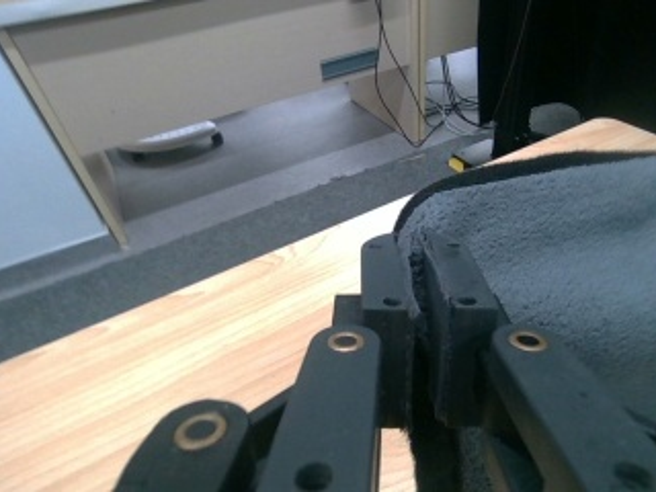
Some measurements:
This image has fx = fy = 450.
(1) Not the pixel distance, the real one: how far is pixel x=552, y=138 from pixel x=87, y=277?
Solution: 1332 mm
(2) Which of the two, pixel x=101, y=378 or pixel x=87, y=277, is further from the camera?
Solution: pixel x=87, y=277
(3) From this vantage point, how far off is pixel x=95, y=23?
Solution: 1148 mm
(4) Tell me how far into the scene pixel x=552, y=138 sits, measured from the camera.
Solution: 563 mm
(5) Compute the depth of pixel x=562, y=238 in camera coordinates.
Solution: 118 mm
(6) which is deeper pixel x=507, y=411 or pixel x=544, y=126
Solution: pixel x=544, y=126
